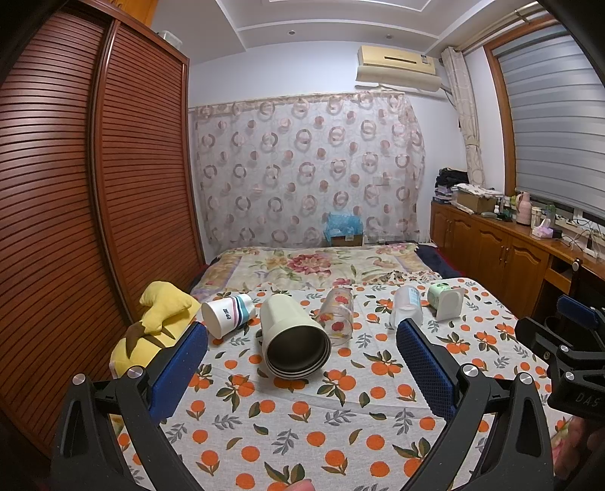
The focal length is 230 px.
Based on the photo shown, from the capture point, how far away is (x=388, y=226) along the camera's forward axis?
87.01 inches

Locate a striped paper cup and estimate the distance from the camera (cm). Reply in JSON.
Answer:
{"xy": [226, 314], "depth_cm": 37.5}

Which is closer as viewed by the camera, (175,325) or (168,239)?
(175,325)

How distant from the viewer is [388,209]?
2159mm

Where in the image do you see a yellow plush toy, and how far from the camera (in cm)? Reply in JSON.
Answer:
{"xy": [157, 325], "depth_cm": 51.1}

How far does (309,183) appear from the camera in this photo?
213.6 cm

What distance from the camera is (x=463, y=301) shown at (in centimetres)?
41.9

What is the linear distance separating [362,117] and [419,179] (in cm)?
84.2

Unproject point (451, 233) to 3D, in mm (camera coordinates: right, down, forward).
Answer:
(1386, -218, 1826)

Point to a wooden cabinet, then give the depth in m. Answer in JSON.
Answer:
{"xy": [499, 252], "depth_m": 1.167}

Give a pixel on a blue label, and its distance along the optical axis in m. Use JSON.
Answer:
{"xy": [413, 296], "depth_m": 0.373}

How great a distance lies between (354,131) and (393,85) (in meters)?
0.702

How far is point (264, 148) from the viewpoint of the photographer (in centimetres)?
202.2

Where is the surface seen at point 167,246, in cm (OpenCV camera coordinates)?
(-67.1, -5.4, 102.7)

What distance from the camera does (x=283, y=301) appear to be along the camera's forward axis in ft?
1.186

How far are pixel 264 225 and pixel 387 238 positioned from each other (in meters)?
1.242

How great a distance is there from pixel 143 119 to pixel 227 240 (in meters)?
1.665

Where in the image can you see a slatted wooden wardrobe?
(76, 212)

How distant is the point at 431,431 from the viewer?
18.0cm

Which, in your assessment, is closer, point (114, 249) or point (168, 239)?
point (114, 249)

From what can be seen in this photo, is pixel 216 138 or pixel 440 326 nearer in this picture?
pixel 440 326

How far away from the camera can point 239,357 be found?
0.338m

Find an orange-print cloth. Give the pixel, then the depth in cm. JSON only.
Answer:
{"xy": [303, 423], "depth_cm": 22.4}
